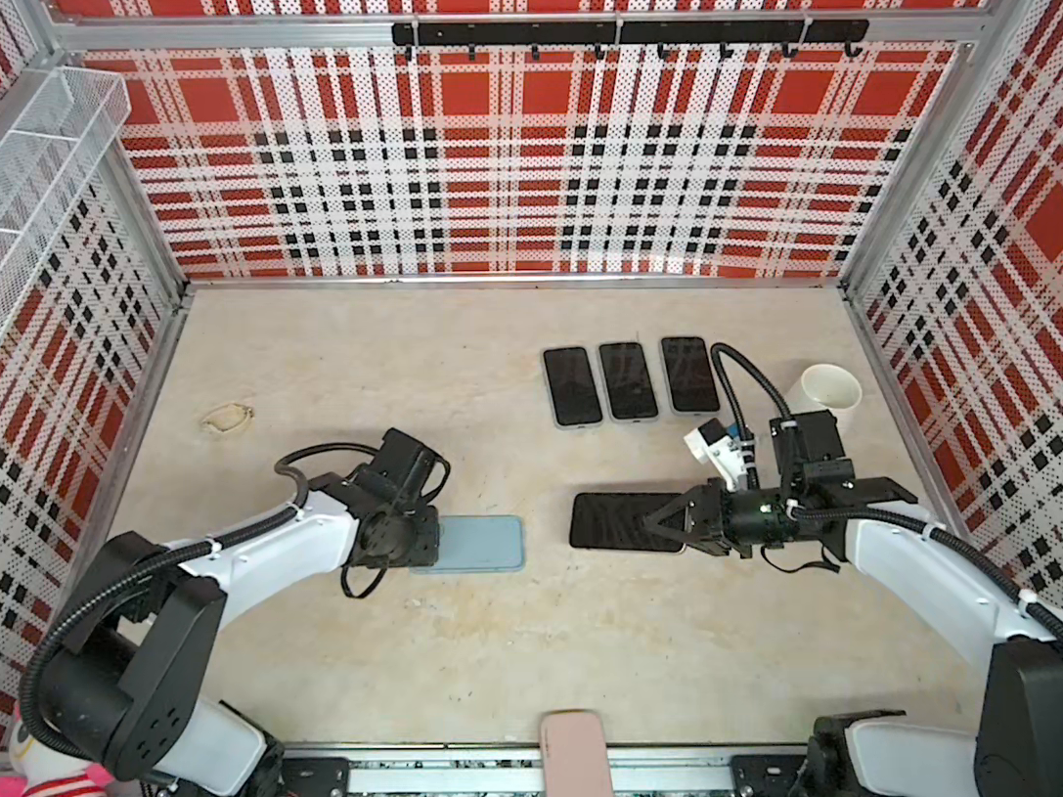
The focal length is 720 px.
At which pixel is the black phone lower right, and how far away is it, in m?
(627, 372), 1.176 m
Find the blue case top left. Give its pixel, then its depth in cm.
(575, 402), 107.1 cm
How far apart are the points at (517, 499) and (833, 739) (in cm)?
44.5
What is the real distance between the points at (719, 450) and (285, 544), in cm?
49.1
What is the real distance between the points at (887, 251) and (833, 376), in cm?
31.9
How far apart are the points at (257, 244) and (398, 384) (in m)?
0.371
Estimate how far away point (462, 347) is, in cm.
114.5
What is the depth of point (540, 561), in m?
0.914
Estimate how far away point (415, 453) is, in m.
0.733
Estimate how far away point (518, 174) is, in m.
1.129
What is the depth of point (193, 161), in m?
1.086
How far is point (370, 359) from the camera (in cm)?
111.9
